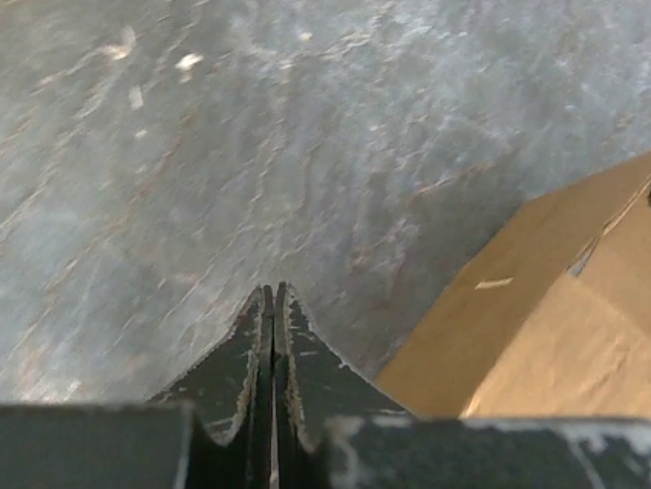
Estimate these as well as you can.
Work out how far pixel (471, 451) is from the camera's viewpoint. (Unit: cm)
Roughly 3.3 centimetres.
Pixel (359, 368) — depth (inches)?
It's roughly 9.2 inches from the lens.
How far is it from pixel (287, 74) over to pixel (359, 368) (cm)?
The distance is about 11.6 centimetres.
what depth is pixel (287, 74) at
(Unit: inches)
About 8.9 inches.
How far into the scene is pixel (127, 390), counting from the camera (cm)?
Roughly 20.9 centimetres from the viewpoint.
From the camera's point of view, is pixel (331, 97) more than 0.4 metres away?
No.
